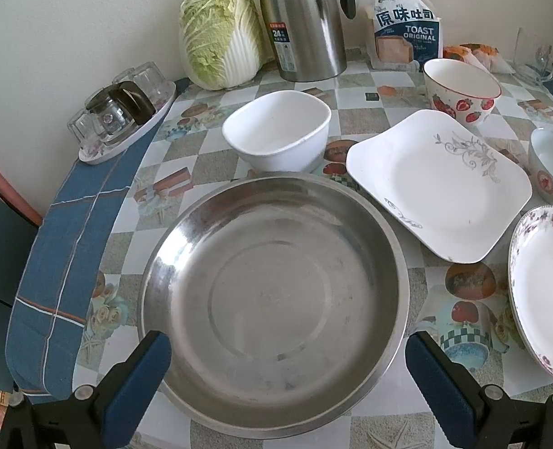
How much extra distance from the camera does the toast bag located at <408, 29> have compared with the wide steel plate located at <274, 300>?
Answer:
94 mm
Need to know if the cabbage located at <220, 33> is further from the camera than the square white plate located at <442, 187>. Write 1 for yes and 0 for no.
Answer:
1
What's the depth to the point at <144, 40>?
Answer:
501 mm
